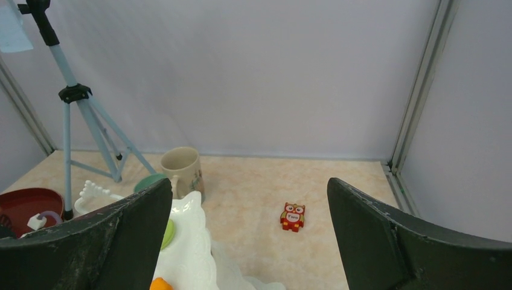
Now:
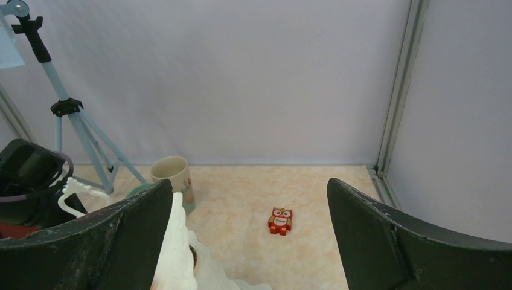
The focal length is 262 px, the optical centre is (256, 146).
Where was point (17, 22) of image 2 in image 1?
[24, 2]
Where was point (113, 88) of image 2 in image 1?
[121, 73]
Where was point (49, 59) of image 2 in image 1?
[57, 42]
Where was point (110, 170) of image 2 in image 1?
[118, 158]
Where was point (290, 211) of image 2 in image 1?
[302, 207]
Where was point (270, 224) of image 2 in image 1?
[283, 220]
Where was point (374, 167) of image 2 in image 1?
[388, 163]
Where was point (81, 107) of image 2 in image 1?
[89, 94]
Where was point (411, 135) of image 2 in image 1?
[432, 133]
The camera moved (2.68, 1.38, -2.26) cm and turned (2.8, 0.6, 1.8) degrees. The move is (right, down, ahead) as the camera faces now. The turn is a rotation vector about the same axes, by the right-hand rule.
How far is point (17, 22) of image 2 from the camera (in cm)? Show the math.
Same point in image 1: (24, 2)
Lens distortion: small
Corrected for the turn = (24, 2) rotated by (-2.8, -0.6, -1.8) degrees = (21, 24)
Disparity in x = 21 - 17 = 4 px, too small to triangulate
Estimated depth ≈ 53.3 cm
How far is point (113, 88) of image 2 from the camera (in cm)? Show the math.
Same point in image 1: (121, 73)
Lens distortion: small
Corrected for the turn = (121, 73) rotated by (-2.8, -0.6, -1.8) degrees = (117, 91)
Disparity in x = 117 - 113 = 4 px, too small to triangulate
Estimated depth ≈ 79.1 cm
